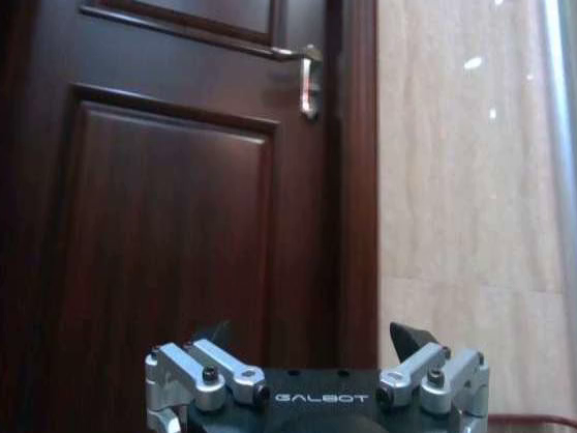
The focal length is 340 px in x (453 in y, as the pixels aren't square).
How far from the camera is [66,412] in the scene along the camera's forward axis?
59.8cm

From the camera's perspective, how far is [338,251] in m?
0.684

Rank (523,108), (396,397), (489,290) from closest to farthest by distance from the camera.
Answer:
(396,397) < (489,290) < (523,108)

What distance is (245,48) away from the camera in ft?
2.622

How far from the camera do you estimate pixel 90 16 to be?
72.1 cm

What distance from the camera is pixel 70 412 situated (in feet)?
1.965

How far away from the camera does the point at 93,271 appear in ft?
2.110

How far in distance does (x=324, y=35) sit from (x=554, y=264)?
0.698 m

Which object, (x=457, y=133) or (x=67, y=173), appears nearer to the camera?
(x=67, y=173)

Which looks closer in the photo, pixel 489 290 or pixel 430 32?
pixel 489 290

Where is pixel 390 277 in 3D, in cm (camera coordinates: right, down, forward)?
(20.7, 9.2, 67.6)

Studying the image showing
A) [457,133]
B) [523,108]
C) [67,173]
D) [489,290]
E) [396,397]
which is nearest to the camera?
[396,397]

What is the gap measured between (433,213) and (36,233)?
79.4cm

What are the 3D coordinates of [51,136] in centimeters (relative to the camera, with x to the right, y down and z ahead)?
(-46.4, -11.8, 66.2)

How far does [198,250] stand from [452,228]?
0.551 m

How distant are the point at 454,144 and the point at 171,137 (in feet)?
2.102

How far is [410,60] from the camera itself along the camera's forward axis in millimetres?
785

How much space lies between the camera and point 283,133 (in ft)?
2.578

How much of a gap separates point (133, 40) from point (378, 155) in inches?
22.11

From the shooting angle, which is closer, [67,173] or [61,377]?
[61,377]

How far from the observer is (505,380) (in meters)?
0.694

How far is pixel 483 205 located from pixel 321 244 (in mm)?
383

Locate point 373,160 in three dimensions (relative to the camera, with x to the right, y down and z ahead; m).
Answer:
(0.178, -0.088, 0.692)
